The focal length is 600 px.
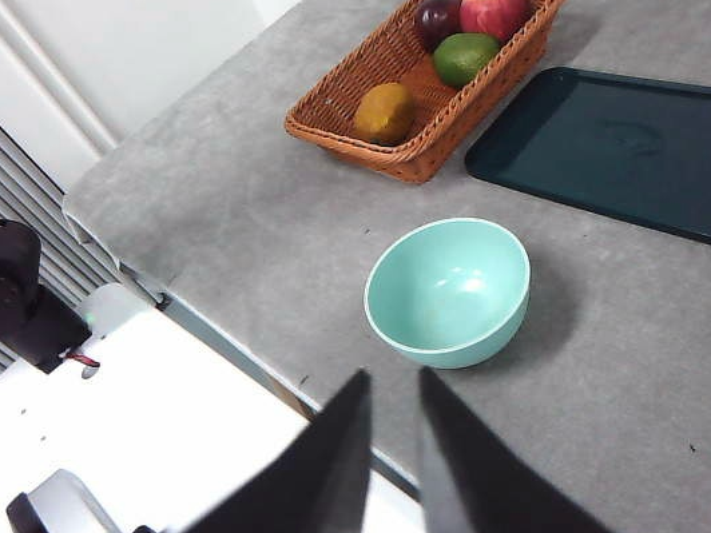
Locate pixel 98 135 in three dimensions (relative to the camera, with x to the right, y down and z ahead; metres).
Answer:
(-0.626, -0.321, 1.509)

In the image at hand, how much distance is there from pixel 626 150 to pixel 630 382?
218 millimetres

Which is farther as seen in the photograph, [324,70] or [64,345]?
[324,70]

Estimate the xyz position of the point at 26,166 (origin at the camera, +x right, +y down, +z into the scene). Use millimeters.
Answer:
(-756, -232, 1435)

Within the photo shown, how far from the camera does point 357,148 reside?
54.9cm

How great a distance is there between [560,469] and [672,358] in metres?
0.102

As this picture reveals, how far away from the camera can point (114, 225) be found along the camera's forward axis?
2.428ft

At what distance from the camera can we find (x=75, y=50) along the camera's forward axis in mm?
1413

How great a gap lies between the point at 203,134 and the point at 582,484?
2.103 ft

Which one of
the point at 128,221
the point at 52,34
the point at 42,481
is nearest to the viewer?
the point at 42,481

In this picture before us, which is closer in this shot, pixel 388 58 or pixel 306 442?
pixel 306 442

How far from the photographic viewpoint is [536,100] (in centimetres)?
58.6

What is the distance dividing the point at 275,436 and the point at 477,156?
30.9 centimetres

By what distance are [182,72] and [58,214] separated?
472mm

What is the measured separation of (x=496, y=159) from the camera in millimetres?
553

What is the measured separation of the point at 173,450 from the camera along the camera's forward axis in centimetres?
48.8

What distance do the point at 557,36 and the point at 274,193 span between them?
356mm

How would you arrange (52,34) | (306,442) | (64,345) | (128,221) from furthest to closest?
(52,34) → (128,221) → (64,345) → (306,442)

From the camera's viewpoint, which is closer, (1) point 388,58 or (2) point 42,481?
(2) point 42,481

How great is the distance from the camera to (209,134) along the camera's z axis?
0.802 metres

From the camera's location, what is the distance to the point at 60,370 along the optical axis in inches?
23.55

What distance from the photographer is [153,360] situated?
1.841 ft

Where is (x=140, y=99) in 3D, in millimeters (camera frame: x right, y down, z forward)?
(-541, -424, 1552)
